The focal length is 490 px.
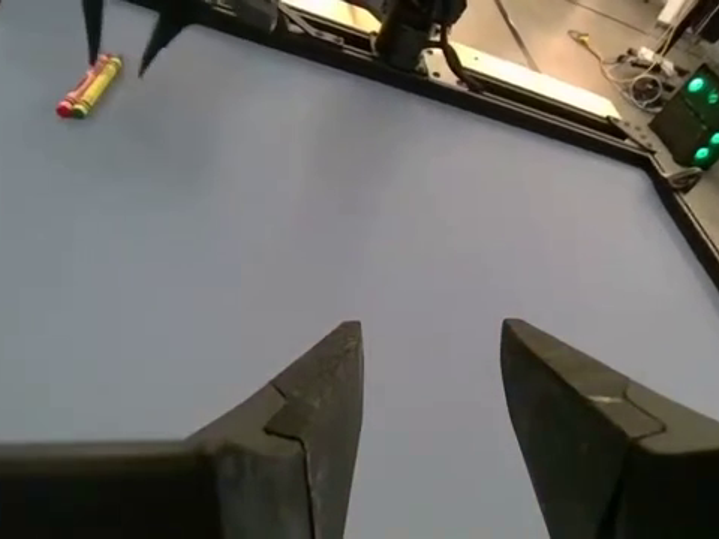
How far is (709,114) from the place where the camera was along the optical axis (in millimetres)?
2832

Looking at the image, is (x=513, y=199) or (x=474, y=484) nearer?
(x=474, y=484)

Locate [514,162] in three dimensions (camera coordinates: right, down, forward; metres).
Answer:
(0.170, -0.117, 0.523)

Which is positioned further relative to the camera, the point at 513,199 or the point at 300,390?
the point at 513,199

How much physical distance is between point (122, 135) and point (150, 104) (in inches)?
1.82

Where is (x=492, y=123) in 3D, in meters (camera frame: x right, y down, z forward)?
(0.157, -0.173, 0.566)

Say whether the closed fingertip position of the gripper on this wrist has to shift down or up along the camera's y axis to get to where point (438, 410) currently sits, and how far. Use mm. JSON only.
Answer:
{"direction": "down", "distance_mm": 69}

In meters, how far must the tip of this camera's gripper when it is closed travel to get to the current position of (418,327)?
0.226

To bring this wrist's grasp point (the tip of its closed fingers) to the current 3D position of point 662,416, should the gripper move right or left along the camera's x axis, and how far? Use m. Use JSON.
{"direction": "right", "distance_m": 0.024}

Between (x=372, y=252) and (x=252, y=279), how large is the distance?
0.094 m

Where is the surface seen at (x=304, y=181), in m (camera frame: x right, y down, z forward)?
(-0.043, -0.070, 0.389)

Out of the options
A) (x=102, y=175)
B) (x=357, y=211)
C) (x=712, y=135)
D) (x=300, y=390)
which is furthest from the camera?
(x=712, y=135)

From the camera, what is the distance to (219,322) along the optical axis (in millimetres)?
286

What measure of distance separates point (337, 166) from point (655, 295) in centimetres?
32.5

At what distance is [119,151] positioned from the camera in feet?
1.133

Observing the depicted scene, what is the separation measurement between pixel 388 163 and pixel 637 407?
15.58 inches

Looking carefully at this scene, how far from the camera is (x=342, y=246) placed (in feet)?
1.174

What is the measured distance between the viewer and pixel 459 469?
0.275 metres

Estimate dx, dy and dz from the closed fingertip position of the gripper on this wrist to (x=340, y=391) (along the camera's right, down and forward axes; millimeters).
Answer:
(-19, 2, -30)

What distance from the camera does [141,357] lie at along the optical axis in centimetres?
25.9

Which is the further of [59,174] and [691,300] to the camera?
[691,300]

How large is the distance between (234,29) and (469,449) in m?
0.450

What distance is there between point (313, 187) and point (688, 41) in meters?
4.294

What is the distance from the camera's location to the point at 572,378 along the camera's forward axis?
74 mm

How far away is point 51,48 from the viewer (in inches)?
15.38

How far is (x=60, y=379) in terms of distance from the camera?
0.240 meters

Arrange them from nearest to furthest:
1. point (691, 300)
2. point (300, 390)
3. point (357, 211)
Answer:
1. point (300, 390)
2. point (357, 211)
3. point (691, 300)
